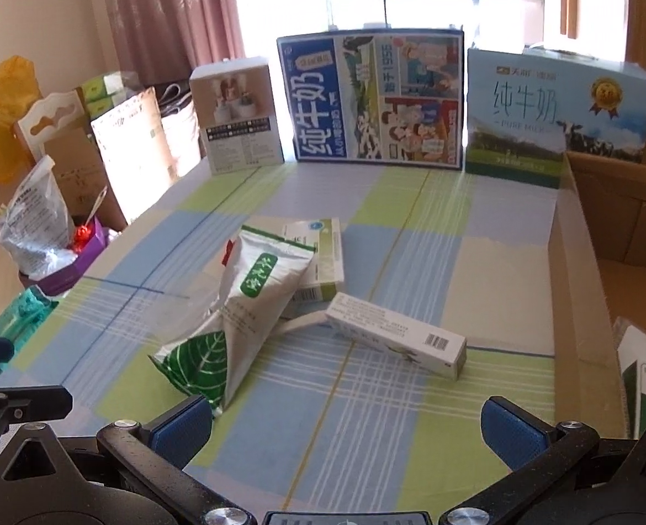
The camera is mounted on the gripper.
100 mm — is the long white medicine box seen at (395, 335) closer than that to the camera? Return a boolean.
false
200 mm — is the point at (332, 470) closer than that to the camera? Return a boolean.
false
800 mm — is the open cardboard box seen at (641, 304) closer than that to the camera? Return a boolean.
true
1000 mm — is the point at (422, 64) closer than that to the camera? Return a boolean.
true
